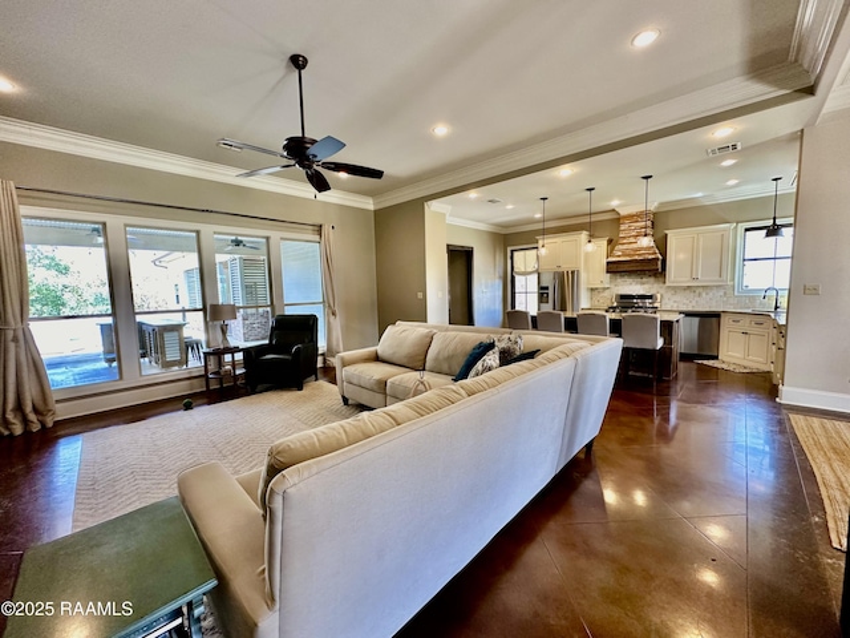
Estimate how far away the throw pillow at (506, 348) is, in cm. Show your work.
Edges: (500, 335), (506, 364)
Real size ≈ 22.1 cm
Size in pixels = sqrt((506 - 500)^2 + (364 - 335)^2) = 30 px
Focal length ≈ 340 px
Distance from the camera = focal length * real size / size in pixels = 340 * 22.1 / 30 = 250.5 cm
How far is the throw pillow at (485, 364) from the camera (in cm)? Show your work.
Edges: (467, 377), (499, 358)
Real size ≈ 25.2 cm
Size in pixels = sqrt((499 - 467)^2 + (377 - 358)^2) = 37 px
Distance from the camera = focal length * real size / size in pixels = 340 * 25.2 / 37 = 231.6 cm
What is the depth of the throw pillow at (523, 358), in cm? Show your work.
Edges: (502, 365), (540, 350)
Real size ≈ 27.5 cm
Size in pixels = sqrt((540 - 502)^2 + (365 - 350)^2) = 41 px
Distance from the camera = focal length * real size / size in pixels = 340 * 27.5 / 41 = 228.0 cm
